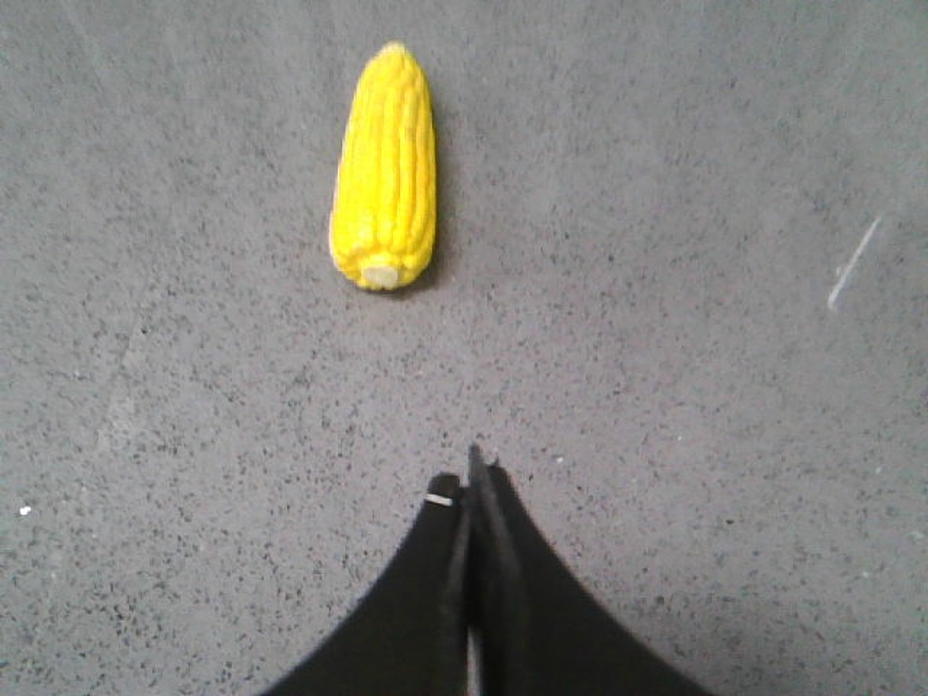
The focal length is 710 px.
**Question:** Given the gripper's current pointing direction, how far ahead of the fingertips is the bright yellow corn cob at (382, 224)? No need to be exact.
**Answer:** 23 cm

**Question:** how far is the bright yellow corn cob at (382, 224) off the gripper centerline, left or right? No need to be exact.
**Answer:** Left by 4 cm

